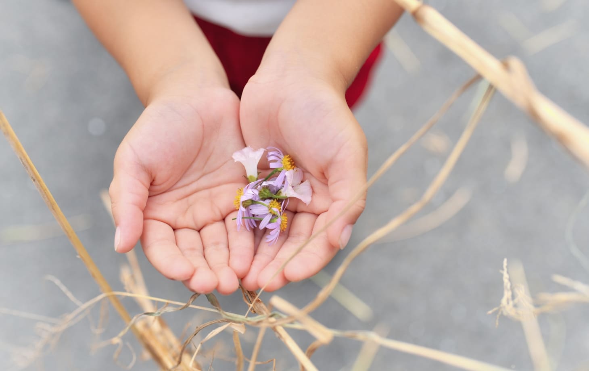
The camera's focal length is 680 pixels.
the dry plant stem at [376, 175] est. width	0.3 centimeters
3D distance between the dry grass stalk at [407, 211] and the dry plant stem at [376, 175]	2.7 centimeters
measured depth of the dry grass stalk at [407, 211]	35.1 centimeters
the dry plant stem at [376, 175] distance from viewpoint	36.4 centimeters
